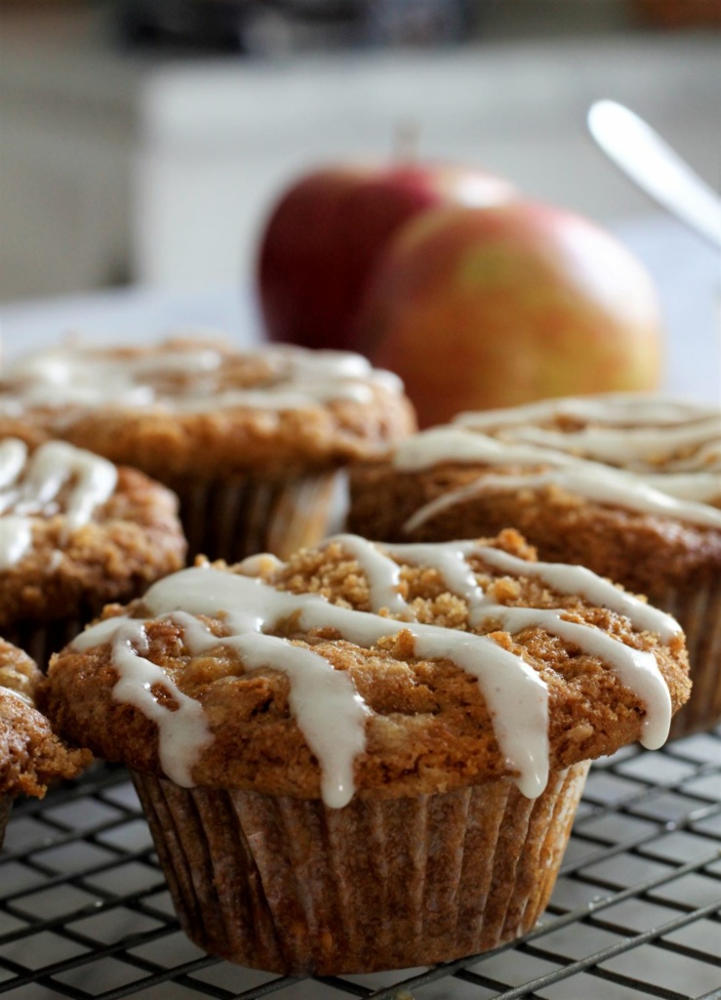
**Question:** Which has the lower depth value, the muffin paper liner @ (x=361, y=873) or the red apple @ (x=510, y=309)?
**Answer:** Closer: the muffin paper liner

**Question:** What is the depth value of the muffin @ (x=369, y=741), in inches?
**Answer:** Somewhere near 12 in.

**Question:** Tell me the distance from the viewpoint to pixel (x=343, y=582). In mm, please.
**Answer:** That's 333 mm.

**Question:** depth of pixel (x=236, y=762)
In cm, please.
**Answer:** It's about 30 cm away.

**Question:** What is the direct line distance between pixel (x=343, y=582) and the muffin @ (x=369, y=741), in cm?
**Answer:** 4 cm or so.

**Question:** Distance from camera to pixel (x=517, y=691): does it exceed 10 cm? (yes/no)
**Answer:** Yes.

